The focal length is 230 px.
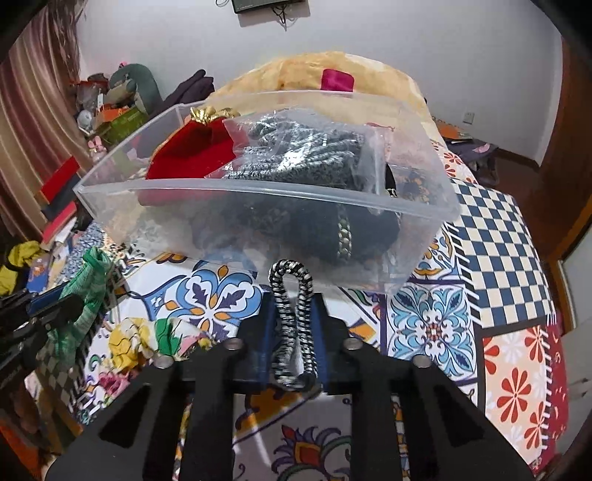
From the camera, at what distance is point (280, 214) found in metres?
0.092

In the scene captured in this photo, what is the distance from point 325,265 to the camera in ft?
0.383

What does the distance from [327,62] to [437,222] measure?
0.635 m

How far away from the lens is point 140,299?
14.3cm

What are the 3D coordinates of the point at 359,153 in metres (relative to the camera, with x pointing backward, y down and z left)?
(-0.102, -0.045, -0.035)

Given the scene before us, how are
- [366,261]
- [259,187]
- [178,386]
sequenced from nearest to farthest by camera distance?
[178,386], [259,187], [366,261]

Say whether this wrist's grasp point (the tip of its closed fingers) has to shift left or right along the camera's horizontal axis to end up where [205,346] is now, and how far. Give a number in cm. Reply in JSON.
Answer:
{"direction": "left", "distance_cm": 4.5}

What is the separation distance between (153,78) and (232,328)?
6.089ft

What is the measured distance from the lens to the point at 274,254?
4.75 inches

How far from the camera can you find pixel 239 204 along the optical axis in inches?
3.68

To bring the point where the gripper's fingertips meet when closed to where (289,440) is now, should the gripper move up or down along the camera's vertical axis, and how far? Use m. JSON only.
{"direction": "down", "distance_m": 0.060}

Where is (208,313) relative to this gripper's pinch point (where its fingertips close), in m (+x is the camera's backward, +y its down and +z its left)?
(-0.004, 0.006, 0.052)

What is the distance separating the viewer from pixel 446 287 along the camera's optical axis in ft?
0.409

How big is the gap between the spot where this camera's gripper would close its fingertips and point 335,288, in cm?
2.9

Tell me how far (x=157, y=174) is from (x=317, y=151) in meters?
0.105

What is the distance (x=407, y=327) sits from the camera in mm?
113

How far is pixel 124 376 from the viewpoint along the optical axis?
3.65 inches

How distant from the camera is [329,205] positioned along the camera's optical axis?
8.0 cm

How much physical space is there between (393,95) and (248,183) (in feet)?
1.973

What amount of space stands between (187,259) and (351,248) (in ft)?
0.404

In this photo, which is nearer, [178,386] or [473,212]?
[178,386]

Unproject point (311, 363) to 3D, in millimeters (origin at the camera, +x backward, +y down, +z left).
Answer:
(-99, 57, -11)

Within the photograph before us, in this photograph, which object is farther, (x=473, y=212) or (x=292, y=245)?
(x=473, y=212)

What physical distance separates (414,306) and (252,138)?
139 mm

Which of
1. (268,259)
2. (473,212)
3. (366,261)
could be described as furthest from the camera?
(473,212)

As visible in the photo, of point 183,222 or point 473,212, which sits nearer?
point 183,222

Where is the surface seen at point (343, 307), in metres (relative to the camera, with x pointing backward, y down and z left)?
(-0.127, 0.036, -0.032)
